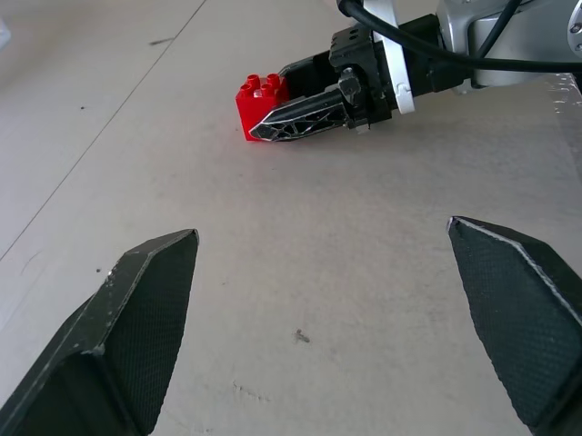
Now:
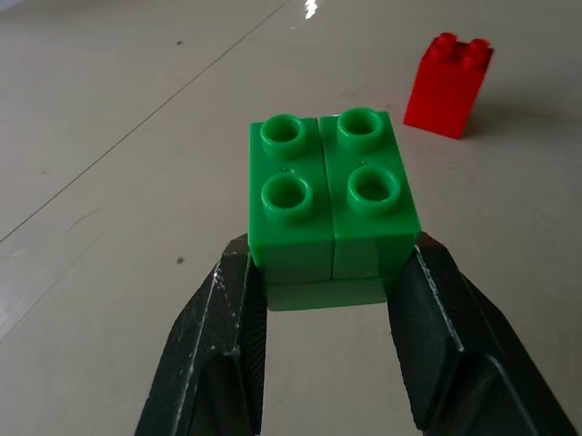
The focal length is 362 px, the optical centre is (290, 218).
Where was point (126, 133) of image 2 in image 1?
[54, 190]
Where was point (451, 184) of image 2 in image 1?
[271, 176]
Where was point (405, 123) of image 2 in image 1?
[247, 140]
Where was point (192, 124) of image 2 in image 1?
[99, 172]
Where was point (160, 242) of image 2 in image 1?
[86, 259]
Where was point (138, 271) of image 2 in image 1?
[75, 280]
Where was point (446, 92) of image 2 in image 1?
[259, 114]
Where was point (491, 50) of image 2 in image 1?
[280, 80]
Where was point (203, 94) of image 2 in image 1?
[105, 147]
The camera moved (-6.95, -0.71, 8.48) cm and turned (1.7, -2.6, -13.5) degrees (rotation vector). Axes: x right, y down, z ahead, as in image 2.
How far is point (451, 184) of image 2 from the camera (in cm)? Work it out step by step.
Match in image 1: (271, 176)
Lens distortion: small
Corrected for the turn = (271, 176) rotated by (-1.7, 2.6, 13.5) degrees = (296, 185)
Parallax in x = 296 - 451 = -155 px
Pixels from centre = 296 - 290 = 6 px
Depth = (focal length × move right - pixels from centre × move ahead) / parallax = (362 × (-6.95) - 6 × 8.48) / (-155) = (-2515.9 - 50.88) / (-155) = -2566.78 / (-155) = 16.6 cm
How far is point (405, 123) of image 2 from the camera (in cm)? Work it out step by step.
Match in image 1: (247, 140)
Lens distortion: small
Corrected for the turn = (247, 140) rotated by (-1.7, 2.6, 13.5) degrees = (282, 145)
Parallax in x = 282 - 405 = -123 px
Pixels from centre = 282 - 290 = -8 px
Depth = (focal length × move right - pixels from centre × move ahead) / parallax = (362 × (-6.95) - (-8) × 8.48) / (-123) = (-2515.9 - (-67.84)) / (-123) = -2448.06 / (-123) = 19.9 cm
